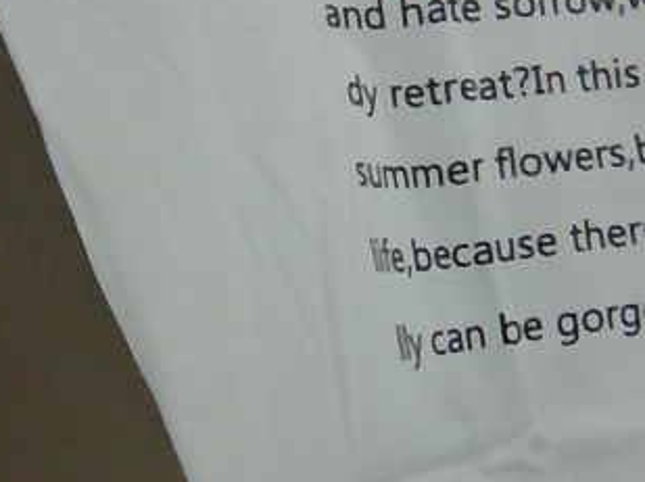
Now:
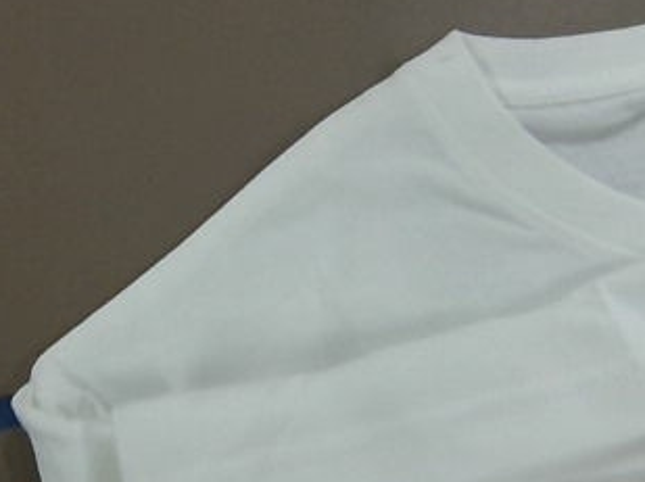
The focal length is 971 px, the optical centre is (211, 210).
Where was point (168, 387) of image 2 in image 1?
out of view
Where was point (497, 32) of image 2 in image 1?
out of view
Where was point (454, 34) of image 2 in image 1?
out of view
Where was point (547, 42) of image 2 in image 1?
out of view
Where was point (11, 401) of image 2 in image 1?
out of view
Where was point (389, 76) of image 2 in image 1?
out of view
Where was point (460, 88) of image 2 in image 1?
out of view
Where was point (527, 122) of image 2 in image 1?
out of view
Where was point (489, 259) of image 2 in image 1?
out of view
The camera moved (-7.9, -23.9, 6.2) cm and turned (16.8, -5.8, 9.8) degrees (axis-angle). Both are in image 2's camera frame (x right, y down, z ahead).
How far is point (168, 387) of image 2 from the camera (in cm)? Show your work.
In image 1: out of view, so can't triangulate
Estimated depth: about 28.7 cm
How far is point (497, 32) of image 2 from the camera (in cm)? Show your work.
In image 1: out of view, so can't triangulate
Estimated depth: about 33.9 cm
